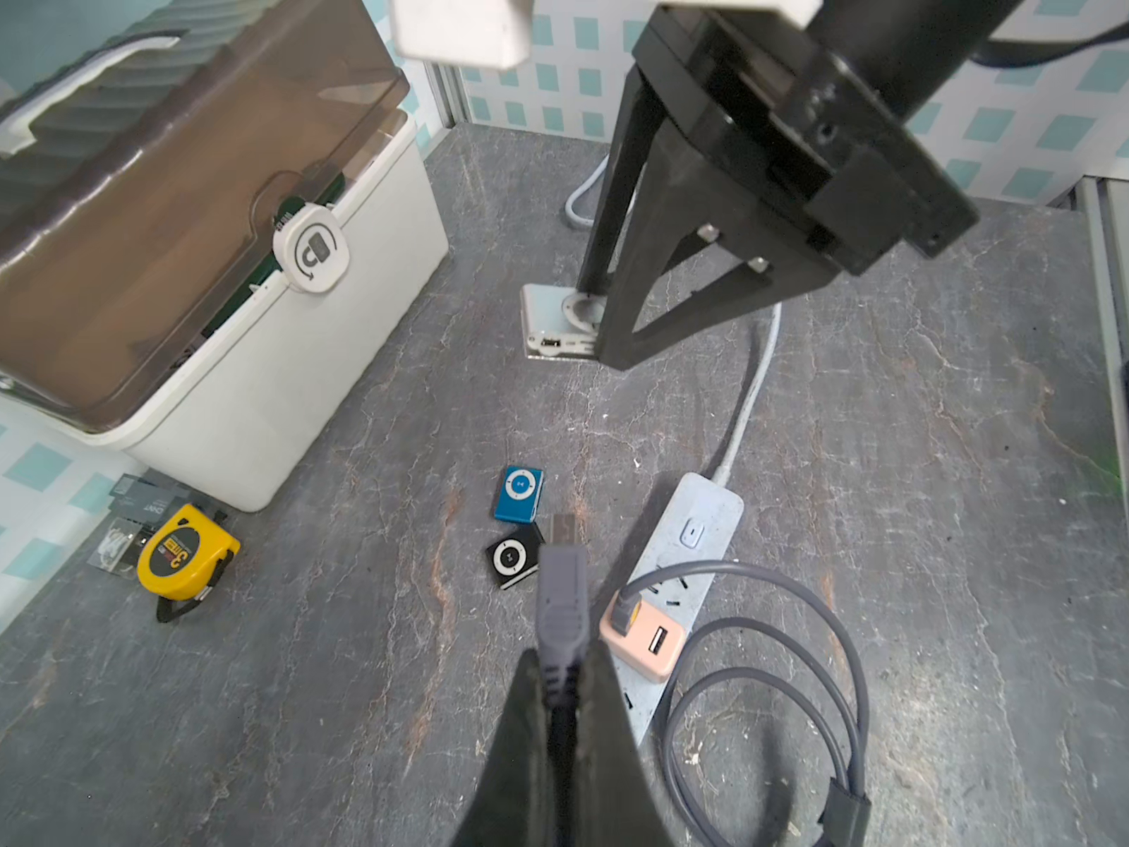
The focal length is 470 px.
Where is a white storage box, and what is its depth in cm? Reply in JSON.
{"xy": [230, 421], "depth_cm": 32.3}
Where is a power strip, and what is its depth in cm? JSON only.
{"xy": [701, 519], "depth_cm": 31.0}
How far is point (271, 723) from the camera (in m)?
0.304
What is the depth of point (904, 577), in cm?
30.3
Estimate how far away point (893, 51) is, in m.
0.107
